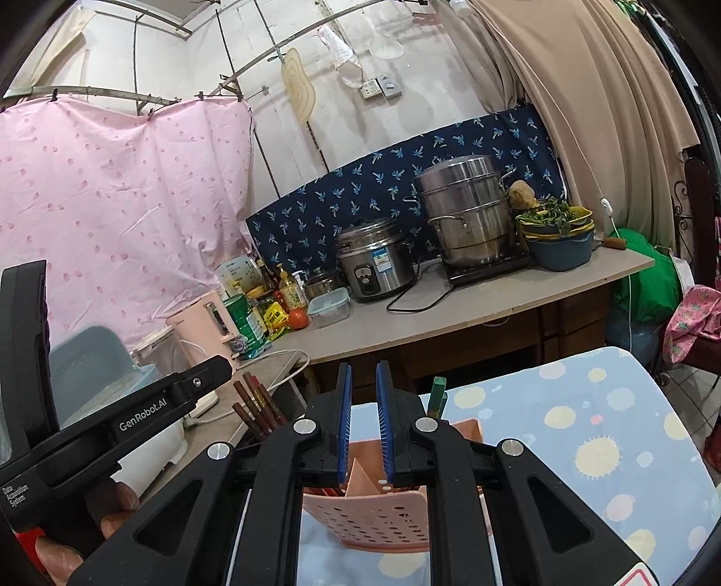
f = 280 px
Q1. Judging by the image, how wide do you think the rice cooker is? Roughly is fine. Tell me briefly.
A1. Best guess: 239mm.

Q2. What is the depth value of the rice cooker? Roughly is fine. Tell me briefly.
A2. Looks like 923mm.

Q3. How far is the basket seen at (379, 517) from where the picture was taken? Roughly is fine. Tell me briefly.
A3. About 192mm from the camera.

